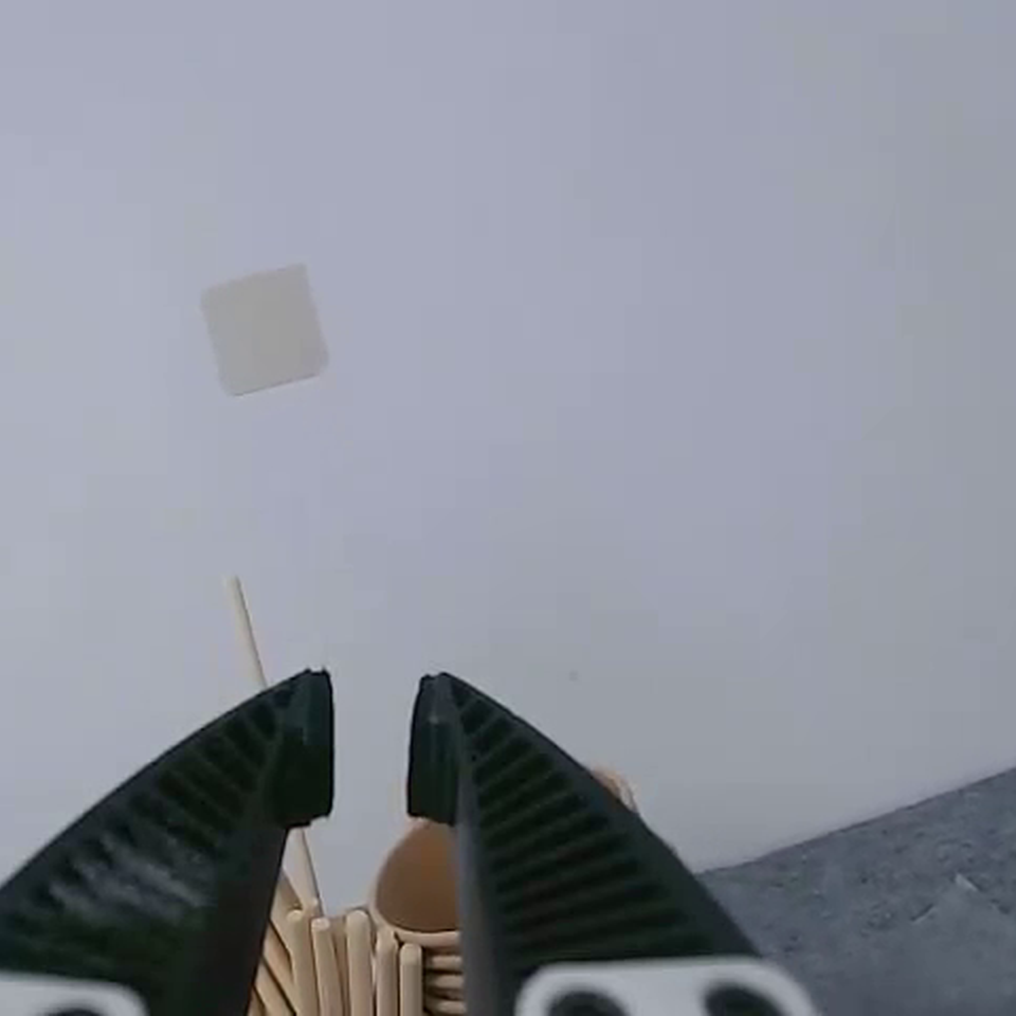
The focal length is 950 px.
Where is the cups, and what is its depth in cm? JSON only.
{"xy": [418, 879], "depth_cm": 27.3}
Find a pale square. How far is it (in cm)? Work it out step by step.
Pixel: (265, 329)
Opposite edges: (251, 276), (278, 385)
Size in the image = √((278 - 251)² + (385 - 276)²) = 112 px
True size ≈ 5.7 cm
Distance from the camera = focal length × true size / size in the image = 950 × 5.7 / 112 = 48.3 cm
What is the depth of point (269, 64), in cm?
47.8
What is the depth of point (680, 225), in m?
0.491
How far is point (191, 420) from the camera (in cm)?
50.5
